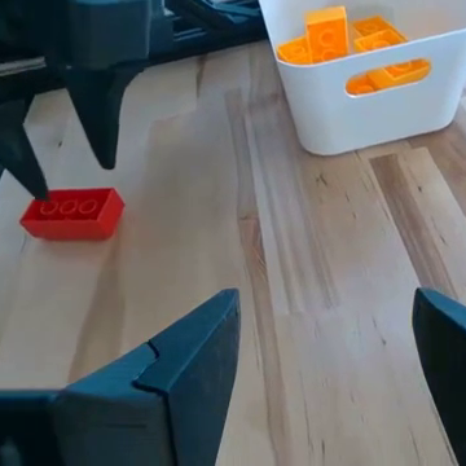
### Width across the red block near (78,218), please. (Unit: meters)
roughly 0.037 meters

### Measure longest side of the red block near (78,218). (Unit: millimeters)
roughly 68 millimeters

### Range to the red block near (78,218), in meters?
roughly 0.302 meters

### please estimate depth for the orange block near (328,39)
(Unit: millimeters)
roughly 331 millimeters

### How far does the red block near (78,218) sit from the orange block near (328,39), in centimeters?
roughly 23.4 centimeters

